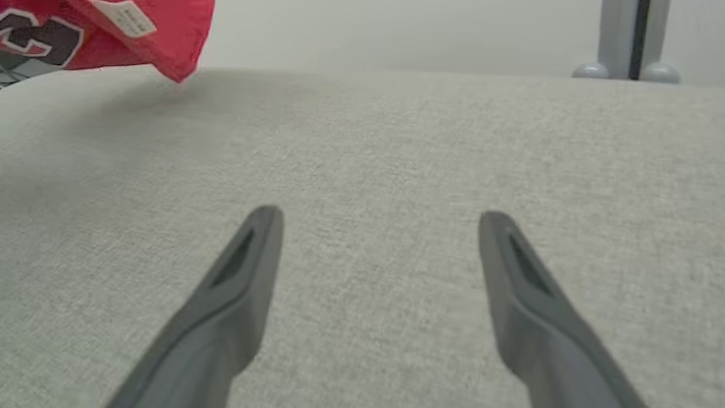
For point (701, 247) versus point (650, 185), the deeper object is point (650, 185).
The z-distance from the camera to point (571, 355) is 7.3 cm.
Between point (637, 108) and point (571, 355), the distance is 22.4 cm.
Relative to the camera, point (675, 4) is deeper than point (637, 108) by 23.2 cm.
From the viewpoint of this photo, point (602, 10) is 51.6 cm away.
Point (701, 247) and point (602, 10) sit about 43.8 cm from each other.
